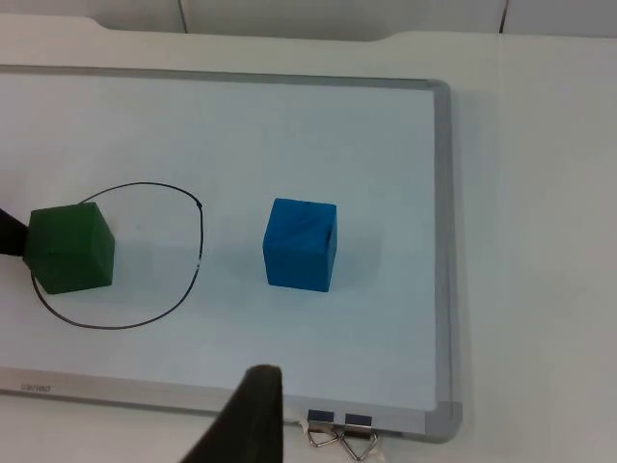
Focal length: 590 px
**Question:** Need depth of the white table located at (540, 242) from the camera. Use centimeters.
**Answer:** 49.4 cm

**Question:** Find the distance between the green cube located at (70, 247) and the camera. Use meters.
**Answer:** 0.439 m

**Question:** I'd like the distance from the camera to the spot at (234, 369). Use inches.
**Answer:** 16.7 in

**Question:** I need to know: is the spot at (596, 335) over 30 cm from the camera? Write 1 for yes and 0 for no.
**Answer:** 1

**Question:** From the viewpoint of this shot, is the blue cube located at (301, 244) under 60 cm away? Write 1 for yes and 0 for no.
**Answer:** 1

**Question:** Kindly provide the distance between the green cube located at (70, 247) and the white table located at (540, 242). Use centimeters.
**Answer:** 37.4 cm

